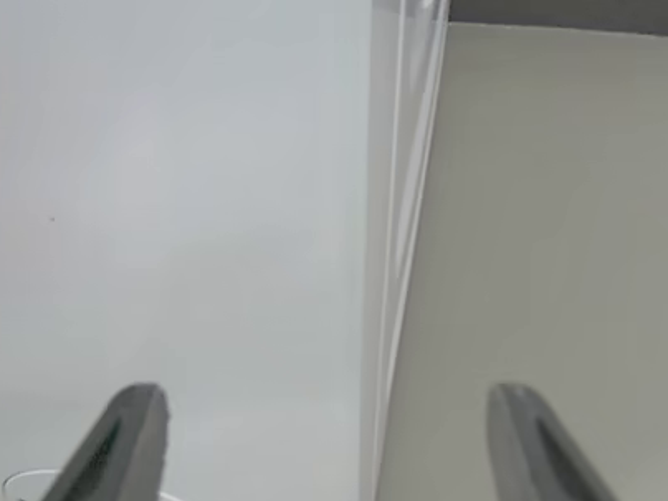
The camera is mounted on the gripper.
Tell me the distance from the camera to the surface at (262, 53). Tell me briefly.
=> 172 millimetres.
What distance is the surface at (104, 371) from the camera at? Tell me briefly.
=> 276 millimetres from the camera.
If I'm looking through this camera, how far away is the surface at (379, 172)? Tell me briefly.
=> I'd say 208 millimetres.
What's the range from the camera to the surface at (367, 321)? Tell me briefly.
=> Roughly 243 millimetres.
So how far away from us is the surface at (324, 281) in this picture? Tell me briefly.
=> Depth: 222 millimetres.
Looking at this photo, what's the depth of the surface at (194, 152)? Tell me briefly.
=> It's about 195 millimetres away.
what's the real distance the surface at (262, 53) to the surface at (379, 172)
Tell me briefly.
=> It's about 49 millimetres.
